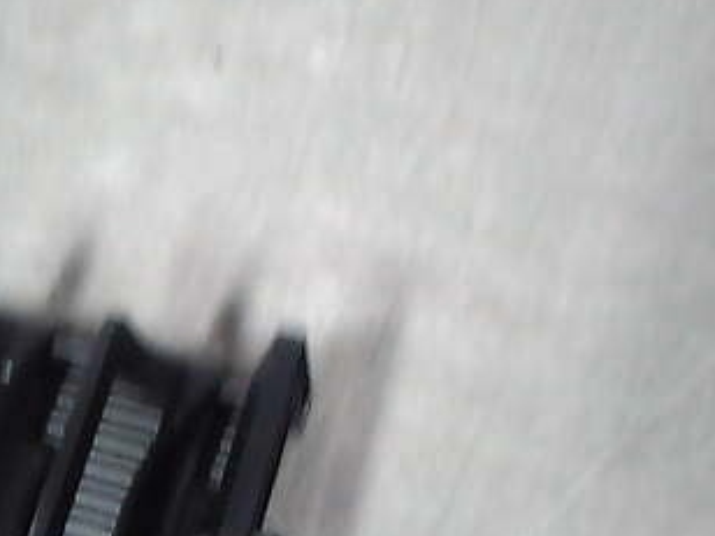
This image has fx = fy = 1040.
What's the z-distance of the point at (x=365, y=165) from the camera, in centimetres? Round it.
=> Depth: 39 cm.
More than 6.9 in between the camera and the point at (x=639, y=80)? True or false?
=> true
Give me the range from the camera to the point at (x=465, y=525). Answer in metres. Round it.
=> I'd estimate 0.34 m.
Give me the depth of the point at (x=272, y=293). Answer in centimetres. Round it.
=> Its depth is about 37 cm.
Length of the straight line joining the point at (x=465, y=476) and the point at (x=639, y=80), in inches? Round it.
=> Just about 6 in.
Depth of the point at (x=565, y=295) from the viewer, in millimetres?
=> The point at (x=565, y=295) sits about 369 mm away.
